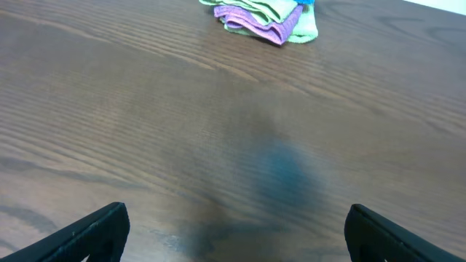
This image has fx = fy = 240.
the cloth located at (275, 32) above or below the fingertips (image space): above
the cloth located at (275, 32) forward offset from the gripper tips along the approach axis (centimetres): 31
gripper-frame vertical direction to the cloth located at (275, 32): up
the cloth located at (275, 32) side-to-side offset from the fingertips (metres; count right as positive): 0.06
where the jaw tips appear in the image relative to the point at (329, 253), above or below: above
